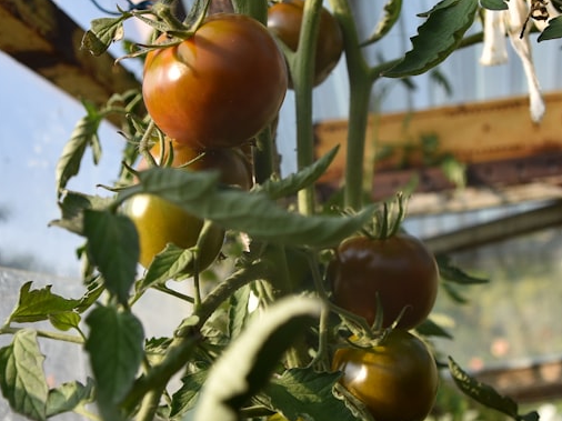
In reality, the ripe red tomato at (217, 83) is 7.0 centimeters wide.
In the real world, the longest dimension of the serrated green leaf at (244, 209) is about 8.2 centimeters.
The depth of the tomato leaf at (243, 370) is 30.7 centimeters.
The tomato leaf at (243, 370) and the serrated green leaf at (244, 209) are 6.6 centimeters apart.
